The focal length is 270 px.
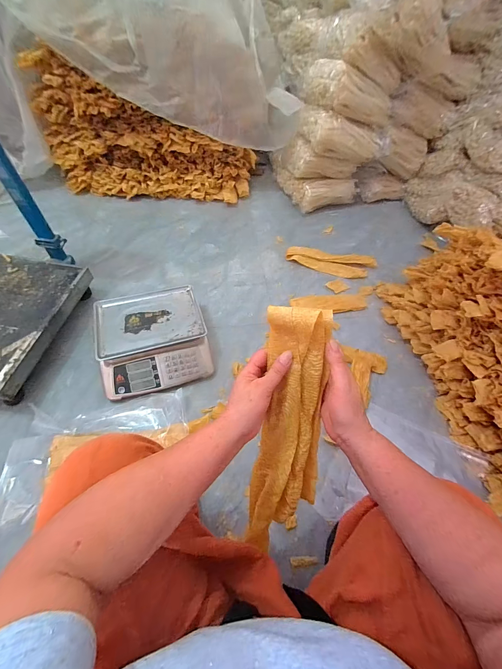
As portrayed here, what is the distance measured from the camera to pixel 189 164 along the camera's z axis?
4.953ft

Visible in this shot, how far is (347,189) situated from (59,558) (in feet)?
5.888

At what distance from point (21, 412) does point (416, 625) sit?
100.7 centimetres

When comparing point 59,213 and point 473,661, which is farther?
point 59,213

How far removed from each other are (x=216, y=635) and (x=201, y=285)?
3.457 feet

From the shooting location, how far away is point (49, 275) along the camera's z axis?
0.966m

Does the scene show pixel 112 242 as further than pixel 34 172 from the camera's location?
No

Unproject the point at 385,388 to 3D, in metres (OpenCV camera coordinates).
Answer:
(0.464, 0.187, 0.939)

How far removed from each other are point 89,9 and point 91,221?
82.9 centimetres

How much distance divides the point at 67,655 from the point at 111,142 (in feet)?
5.973

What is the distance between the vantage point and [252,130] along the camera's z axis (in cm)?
143.2

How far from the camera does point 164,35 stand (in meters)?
1.135

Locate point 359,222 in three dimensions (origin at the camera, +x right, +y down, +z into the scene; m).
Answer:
(0.551, -0.570, 1.381)

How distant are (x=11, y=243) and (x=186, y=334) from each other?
1.055m

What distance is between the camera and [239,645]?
0.740ft

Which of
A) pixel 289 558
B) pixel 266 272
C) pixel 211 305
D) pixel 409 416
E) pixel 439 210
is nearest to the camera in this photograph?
pixel 289 558

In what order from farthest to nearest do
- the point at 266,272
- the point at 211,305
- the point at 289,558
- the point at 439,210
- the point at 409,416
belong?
the point at 439,210
the point at 266,272
the point at 211,305
the point at 409,416
the point at 289,558

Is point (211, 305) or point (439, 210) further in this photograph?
point (439, 210)

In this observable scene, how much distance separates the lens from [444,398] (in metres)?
0.924

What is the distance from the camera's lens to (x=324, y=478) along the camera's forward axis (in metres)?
0.777

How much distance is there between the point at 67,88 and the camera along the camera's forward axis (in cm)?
125.4

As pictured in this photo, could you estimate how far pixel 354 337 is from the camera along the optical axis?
44.28 inches

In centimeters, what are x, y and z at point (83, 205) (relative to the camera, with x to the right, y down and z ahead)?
(-87.9, -67.4, 142.7)
